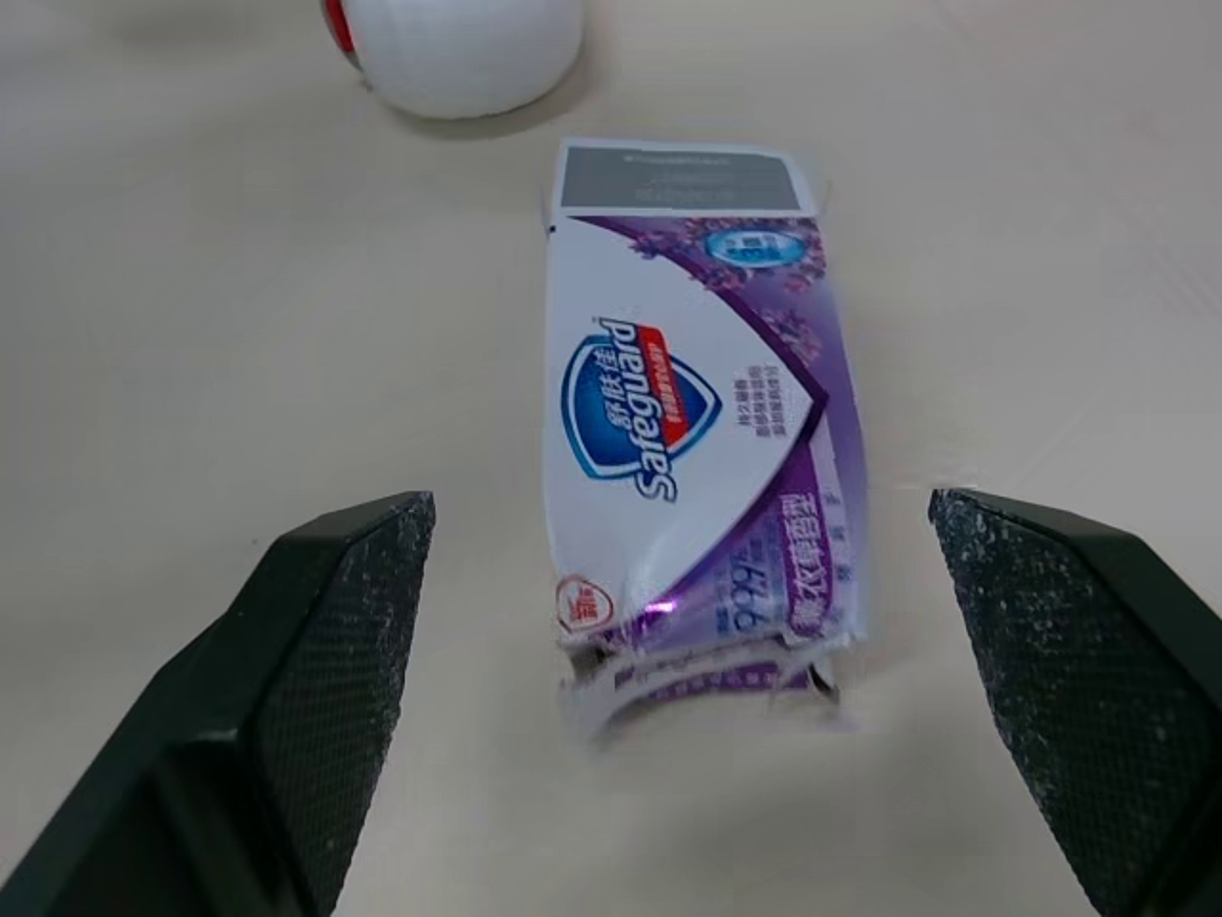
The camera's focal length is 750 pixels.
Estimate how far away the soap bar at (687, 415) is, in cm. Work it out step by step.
True size ~ 5.4 cm
Edges: (546, 425), (855, 404)
Size in the image = sqrt((855 - 546)**2 + (425 - 404)**2) = 310 px
Depth = focal length * true size / size in the image = 750 * 5.4 / 310 = 13.1 cm
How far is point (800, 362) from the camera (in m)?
0.137
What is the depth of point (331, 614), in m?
0.068
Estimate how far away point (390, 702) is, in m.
0.087
